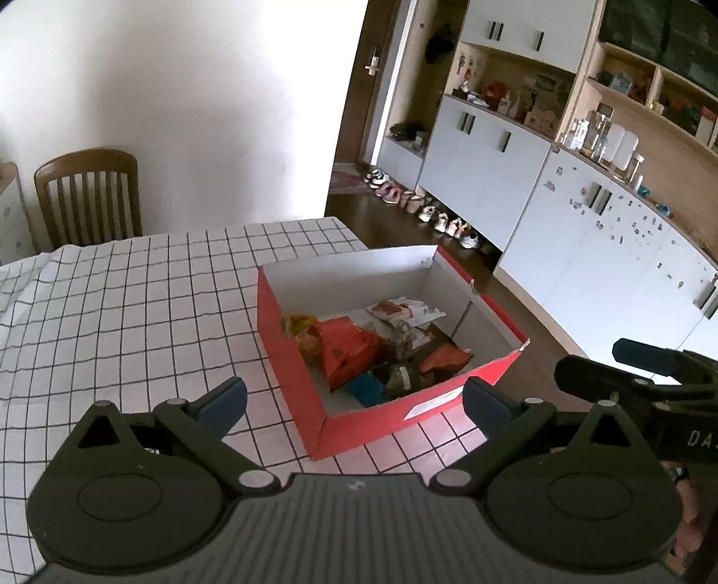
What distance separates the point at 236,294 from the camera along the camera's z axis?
48.2cm

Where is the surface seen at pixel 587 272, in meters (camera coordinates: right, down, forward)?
(1.232, -0.148, 1.475)

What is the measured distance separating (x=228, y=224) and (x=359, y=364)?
1087mm

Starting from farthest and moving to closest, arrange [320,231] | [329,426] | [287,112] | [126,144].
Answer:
1. [287,112]
2. [126,144]
3. [320,231]
4. [329,426]

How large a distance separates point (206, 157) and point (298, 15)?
593 mm

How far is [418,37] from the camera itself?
2176 millimetres

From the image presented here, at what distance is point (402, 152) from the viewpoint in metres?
2.608

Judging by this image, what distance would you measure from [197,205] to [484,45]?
6.577ft

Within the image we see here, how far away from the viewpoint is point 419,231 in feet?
7.687

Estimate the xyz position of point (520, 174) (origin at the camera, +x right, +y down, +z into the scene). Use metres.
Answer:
(0.974, -0.735, 1.716)

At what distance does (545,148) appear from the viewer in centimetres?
152.1

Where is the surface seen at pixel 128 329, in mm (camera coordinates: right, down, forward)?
(-312, 40, 384)

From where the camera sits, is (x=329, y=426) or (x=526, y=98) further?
(x=526, y=98)

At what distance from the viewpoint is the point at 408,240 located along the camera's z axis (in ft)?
7.283

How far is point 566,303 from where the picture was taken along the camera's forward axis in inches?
64.37

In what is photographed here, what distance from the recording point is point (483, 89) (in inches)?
80.23

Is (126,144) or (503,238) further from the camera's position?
(503,238)

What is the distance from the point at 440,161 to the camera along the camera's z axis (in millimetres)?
2268

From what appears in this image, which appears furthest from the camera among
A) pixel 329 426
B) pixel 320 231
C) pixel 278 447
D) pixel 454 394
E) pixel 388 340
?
pixel 320 231

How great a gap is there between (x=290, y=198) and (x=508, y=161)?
134.3 centimetres

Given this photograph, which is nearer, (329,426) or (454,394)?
(329,426)

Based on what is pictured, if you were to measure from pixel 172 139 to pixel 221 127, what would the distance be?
7.02 inches

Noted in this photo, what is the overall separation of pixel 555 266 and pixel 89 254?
6.569 feet
